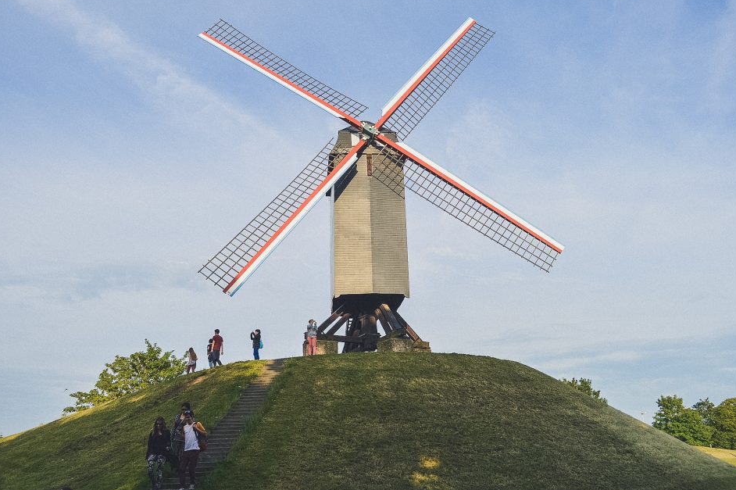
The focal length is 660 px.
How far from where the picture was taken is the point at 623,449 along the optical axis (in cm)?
2690

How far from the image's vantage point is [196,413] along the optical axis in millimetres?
26424

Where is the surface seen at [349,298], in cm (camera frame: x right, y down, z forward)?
(-103, 303, 3692)

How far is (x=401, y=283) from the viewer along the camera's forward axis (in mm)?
36533

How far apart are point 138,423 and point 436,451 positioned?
13.0 m

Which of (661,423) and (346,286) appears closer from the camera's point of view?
(346,286)

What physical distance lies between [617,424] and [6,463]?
26702 mm

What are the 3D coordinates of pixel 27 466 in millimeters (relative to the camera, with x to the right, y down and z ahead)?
(-13724, 8951, 26612)

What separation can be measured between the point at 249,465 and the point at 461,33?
99.0 feet

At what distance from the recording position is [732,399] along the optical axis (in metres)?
79.4

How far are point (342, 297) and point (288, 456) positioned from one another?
14986mm

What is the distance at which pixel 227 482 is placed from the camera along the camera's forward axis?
20.2m

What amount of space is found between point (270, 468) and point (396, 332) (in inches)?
602

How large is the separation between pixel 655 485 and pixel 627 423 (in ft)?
22.5

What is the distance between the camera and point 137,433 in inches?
1055

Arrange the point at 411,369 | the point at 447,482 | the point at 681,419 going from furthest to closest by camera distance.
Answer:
the point at 681,419 → the point at 411,369 → the point at 447,482

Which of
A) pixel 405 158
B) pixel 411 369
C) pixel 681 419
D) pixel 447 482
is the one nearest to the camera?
pixel 447 482

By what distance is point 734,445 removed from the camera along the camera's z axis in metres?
74.4

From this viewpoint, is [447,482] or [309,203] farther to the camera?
[309,203]

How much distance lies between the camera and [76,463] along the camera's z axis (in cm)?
2518

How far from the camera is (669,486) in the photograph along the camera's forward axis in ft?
80.7

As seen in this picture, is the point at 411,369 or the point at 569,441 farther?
the point at 411,369

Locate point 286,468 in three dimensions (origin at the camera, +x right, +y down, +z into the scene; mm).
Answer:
(-2672, 7316, 21567)
